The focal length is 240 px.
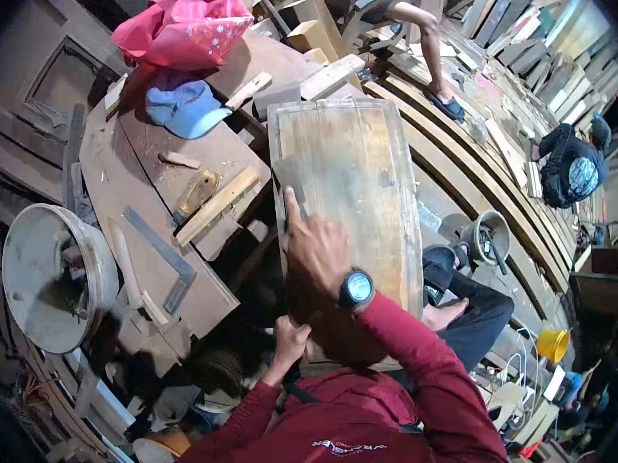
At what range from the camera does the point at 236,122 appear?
49.3 cm

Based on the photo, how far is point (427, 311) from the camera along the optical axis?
53.4 centimetres

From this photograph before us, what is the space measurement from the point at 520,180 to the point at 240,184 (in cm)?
172.0

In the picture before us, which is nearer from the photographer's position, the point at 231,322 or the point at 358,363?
the point at 358,363

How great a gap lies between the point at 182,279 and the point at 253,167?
0.26 metres

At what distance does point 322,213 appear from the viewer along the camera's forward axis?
0.42 metres

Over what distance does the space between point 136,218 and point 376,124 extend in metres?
0.56

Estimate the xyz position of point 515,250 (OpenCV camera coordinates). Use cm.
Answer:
(139.3, 13.7, 113.9)

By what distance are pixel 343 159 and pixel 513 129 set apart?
2.06 m

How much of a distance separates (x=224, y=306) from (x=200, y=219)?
0.17 metres

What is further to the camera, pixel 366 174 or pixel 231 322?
pixel 231 322

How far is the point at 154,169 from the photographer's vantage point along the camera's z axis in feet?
1.45

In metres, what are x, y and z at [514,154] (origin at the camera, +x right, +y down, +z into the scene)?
(1.436, -0.529, 1.110)

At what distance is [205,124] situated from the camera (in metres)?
0.45

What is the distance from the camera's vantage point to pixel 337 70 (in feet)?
1.48

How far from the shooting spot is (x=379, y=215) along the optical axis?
42.6 cm

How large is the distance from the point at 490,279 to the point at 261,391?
144.4 centimetres

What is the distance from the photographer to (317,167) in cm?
41.9

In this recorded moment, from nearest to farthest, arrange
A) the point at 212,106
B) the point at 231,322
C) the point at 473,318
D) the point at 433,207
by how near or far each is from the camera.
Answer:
the point at 212,106 → the point at 473,318 → the point at 231,322 → the point at 433,207

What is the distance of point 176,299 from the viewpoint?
1.345 ft

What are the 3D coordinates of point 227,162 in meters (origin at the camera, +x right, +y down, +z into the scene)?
(-0.164, -0.138, 0.444)

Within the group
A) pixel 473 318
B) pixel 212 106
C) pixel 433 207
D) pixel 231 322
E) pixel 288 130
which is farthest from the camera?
pixel 433 207
